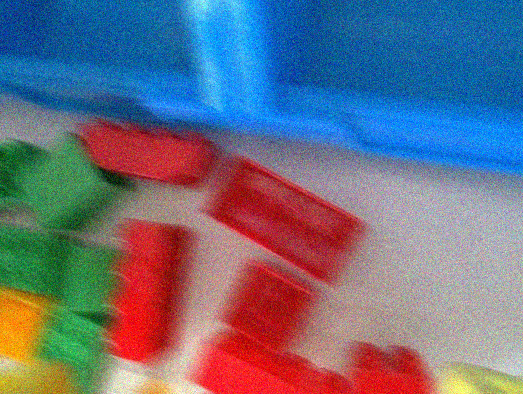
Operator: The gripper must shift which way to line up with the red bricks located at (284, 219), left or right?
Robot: right
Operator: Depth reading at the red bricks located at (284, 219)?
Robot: 20.1cm
